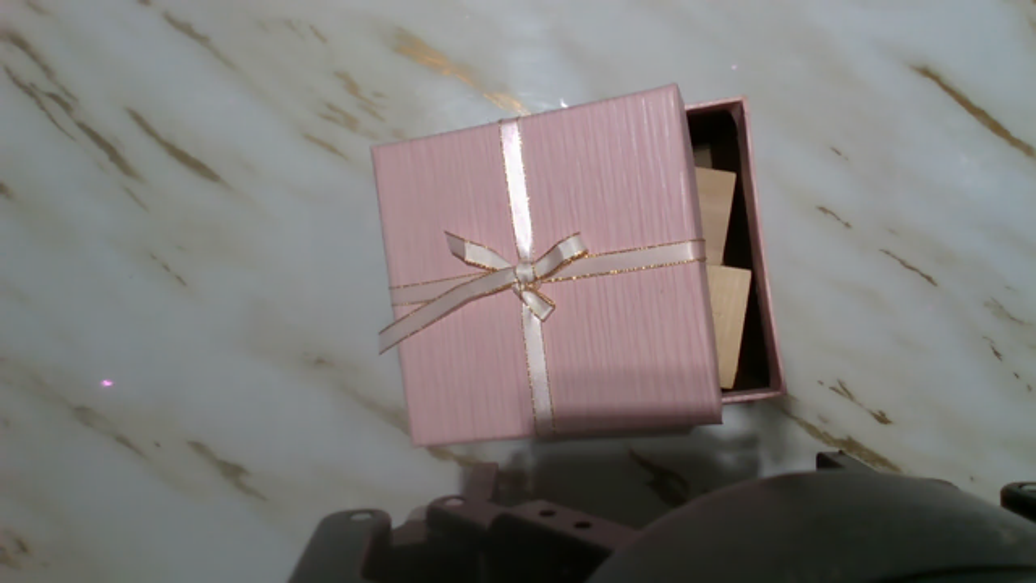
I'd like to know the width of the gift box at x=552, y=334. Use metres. 0.150
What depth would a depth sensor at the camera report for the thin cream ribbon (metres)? 0.351
